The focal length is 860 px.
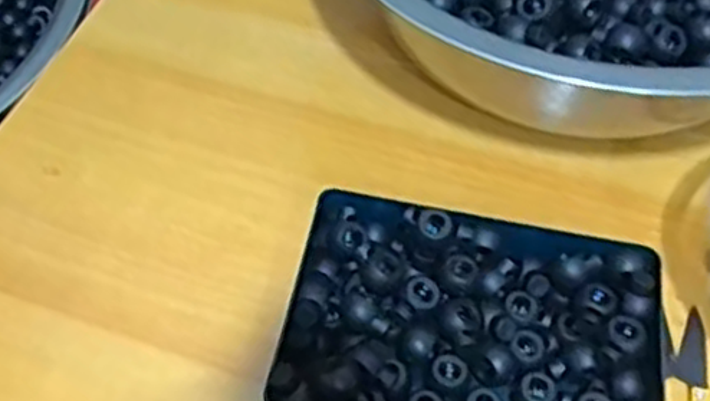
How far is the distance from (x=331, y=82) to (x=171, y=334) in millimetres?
167

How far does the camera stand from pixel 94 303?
37.6cm

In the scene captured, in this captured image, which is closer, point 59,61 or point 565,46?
point 565,46

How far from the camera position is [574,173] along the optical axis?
1.420 feet

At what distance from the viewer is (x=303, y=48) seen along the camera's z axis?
18.85 inches

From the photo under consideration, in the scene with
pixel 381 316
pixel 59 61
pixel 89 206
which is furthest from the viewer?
pixel 59 61

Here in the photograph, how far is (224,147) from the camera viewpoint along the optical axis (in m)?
0.431

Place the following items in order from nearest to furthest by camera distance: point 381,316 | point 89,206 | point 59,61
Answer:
point 381,316 < point 89,206 < point 59,61

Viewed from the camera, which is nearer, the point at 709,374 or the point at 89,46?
the point at 709,374

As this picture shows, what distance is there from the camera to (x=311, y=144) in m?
0.430

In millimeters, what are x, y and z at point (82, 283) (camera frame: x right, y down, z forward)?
(-123, 37, 381)

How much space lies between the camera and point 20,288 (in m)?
0.378

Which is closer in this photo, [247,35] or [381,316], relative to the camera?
[381,316]

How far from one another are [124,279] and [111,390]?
5.3cm

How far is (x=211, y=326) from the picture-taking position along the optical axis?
37.1cm

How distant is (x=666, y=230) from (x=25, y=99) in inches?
12.88

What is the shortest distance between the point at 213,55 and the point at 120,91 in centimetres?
5.6

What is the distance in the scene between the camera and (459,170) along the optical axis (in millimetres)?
428

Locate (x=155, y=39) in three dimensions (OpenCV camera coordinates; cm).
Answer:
(-11.3, -9.1, 47.6)

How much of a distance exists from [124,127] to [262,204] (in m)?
0.090

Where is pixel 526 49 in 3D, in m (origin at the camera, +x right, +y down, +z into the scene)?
(0.071, -0.063, 0.361)

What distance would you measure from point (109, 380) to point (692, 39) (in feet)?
0.939

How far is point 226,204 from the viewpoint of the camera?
40.8 cm
